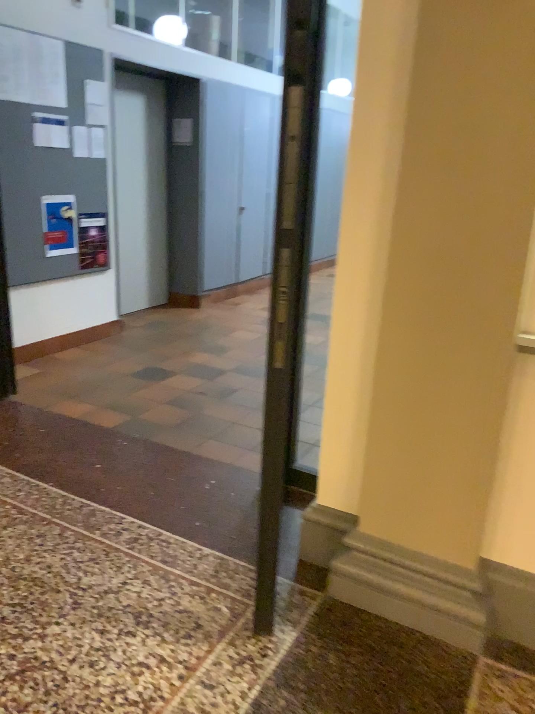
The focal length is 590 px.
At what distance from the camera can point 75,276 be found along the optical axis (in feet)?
15.1

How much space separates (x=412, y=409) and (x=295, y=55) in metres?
1.06

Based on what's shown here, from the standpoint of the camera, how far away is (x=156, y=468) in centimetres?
281

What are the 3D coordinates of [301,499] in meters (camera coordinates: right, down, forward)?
(0.15, 0.66, 2.61)

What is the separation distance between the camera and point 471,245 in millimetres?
1647

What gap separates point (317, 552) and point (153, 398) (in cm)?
182

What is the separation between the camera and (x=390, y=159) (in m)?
1.74

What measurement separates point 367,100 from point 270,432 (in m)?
1.46

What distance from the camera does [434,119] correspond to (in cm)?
162

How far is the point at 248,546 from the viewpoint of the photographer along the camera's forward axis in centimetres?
226

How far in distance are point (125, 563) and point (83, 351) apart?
2596 millimetres

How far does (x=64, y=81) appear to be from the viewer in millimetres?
4117

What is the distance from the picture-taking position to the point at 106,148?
4.55 metres

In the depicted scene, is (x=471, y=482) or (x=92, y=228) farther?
(x=92, y=228)

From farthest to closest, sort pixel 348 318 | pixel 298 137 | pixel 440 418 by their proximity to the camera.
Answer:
1. pixel 348 318
2. pixel 440 418
3. pixel 298 137

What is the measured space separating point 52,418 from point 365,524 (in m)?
2.01

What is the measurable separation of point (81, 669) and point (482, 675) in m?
1.16

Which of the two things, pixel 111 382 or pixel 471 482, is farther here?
pixel 111 382

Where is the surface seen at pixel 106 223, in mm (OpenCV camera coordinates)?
(-1286, -1009, 4746)

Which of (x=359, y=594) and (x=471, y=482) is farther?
(x=359, y=594)

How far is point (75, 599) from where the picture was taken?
1958 mm

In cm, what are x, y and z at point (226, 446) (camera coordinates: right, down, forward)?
(-21, 50, 308)

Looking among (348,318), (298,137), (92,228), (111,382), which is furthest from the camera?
(92,228)
